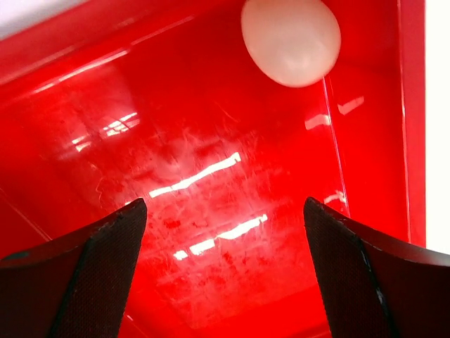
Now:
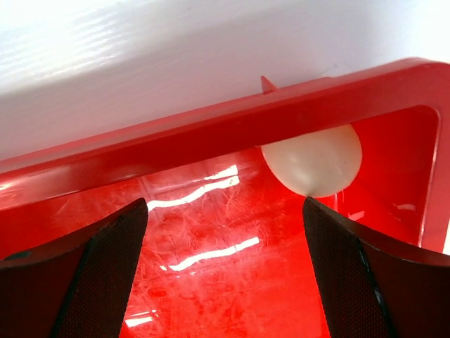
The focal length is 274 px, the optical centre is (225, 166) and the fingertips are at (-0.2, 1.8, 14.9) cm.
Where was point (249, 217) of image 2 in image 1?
[247, 127]
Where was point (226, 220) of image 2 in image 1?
[224, 133]
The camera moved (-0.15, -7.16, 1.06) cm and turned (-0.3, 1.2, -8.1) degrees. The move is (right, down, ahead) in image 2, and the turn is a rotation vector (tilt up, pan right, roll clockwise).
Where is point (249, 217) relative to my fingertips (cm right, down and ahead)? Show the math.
Match in image 1: (247, 127)
Lens distortion: small
Corrected for the turn = (247, 127) rotated by (0.3, -1.2, 8.1) degrees = (247, 129)
Disparity in y = 129 − 217 = -88 px
Pixels from centre = 129 − 166 = -37 px
Depth = (focal length × move down − pixels from centre × move ahead) / disparity = (274 × (-7.16) − (-37) × 1.06) / (-88) = (-1961.84 − (-39.22)) / (-88) = -1922.62 / (-88) = 21.8 cm
Right of the camera = (x − centre x) × depth / focal length = (249 − 225) × 21.8 / 274 = 1.9 cm
Down from the camera = (y − centre y) × depth / focal length = (217 − 166) × 21.8 / 274 = 4.1 cm
Offset = (right, down, depth) − fingertips = (1.9, 4.1, 21.8) − (-0.2, 1.8, 14.9) = (2.1, 2.3, 6.9) cm
If I closed now, would that point be between the fingertips? no
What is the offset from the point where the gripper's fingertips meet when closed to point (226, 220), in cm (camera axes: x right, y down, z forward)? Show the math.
Match in image 1: (224, 133)
Lens distortion: small
Corrected for the turn = (224, 133) rotated by (0.3, -1.2, 8.1) degrees = (223, 131)
Disparity in y = 131 − 220 = -89 px
Pixels from centre = 131 − 166 = -35 px
Depth = (focal length × move down − pixels from centre × move ahead) / disparity = (274 × (-7.16) − (-35) × 1.06) / (-89) = (-1961.84 − (-37.1)) / (-89) = -1924.74 / (-89) = 21.6 cm
Right of the camera = (x − centre x) × depth / focal length = (226 − 225) × 21.6 / 274 = 0.1 cm
Down from the camera = (y − centre y) × depth / focal length = (220 − 166) × 21.6 / 274 = 4.3 cm
Offset = (right, down, depth) − fingertips = (0.1, 4.3, 21.6) − (-0.2, 1.8, 14.9) = (0.3, 2.5, 6.7) cm
If I closed now, would that point be between the fingertips? no
